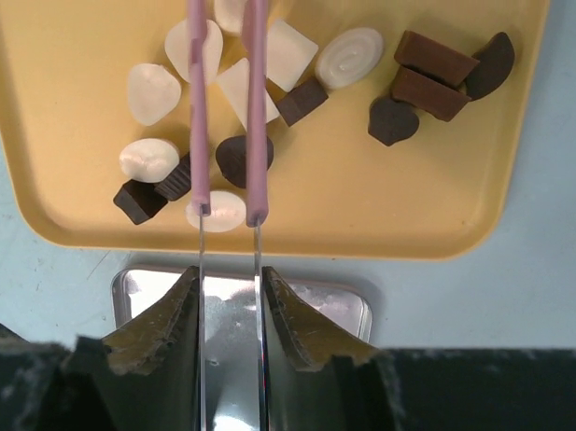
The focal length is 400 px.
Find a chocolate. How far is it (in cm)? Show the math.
Position in the image: (422, 55)
Opposite edges: (399, 44), (468, 75)
Size in pixels = √((468 - 399)² + (75 - 44)²) = 76 px
Physical size ≈ 3.7 cm
Distance = focal length × physical size / size in pixels = 400 × 3.7 / 76 = 19.5 cm
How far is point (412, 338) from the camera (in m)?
0.28
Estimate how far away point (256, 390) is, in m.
0.32
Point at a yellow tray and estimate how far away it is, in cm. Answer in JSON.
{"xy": [402, 201], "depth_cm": 24.5}
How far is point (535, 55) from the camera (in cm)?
19.7
